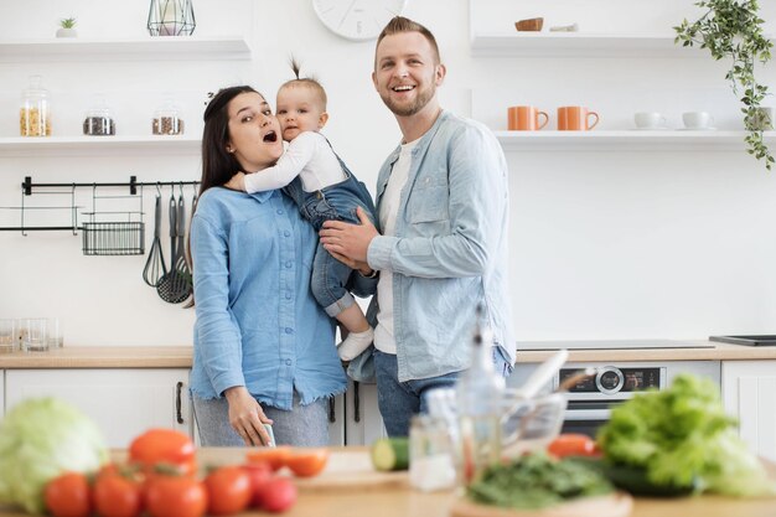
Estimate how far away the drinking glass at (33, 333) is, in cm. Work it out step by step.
Edges: (35, 318), (35, 351)
Real size ≈ 11.7 cm
Apparent size = 351 - 318 = 33 px
Focal length ≈ 940 px
Depth = focal length * real size / apparent size = 940 * 11.7 / 33 = 333.3 cm
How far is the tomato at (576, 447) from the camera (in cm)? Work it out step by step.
Edges: (547, 447), (597, 445)
Real size ≈ 8.0 cm
Apparent size = sqrt((597 - 547)^2 + (447 - 445)^2) = 50 px
Depth = focal length * real size / apparent size = 940 * 8.0 / 50 = 150.4 cm
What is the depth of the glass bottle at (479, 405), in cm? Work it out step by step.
Edges: (477, 305), (487, 465)
Real size ≈ 23.0 cm
Apparent size = sqrt((487 - 477)^2 + (465 - 305)^2) = 160 px
Depth = focal length * real size / apparent size = 940 * 23.0 / 160 = 135.1 cm
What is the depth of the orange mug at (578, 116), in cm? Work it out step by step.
Edges: (556, 118), (599, 118)
Real size ≈ 15.9 cm
Apparent size = 599 - 556 = 43 px
Depth = focal length * real size / apparent size = 940 * 15.9 / 43 = 347.6 cm
